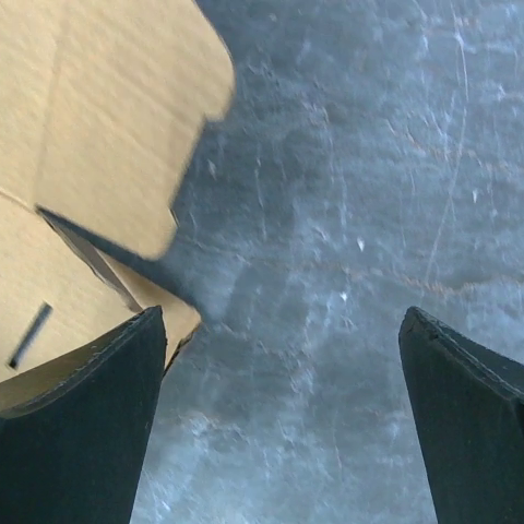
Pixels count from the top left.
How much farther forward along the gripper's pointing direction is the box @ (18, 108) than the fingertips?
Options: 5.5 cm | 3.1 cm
3.1 cm

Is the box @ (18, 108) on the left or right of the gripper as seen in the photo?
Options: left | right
left

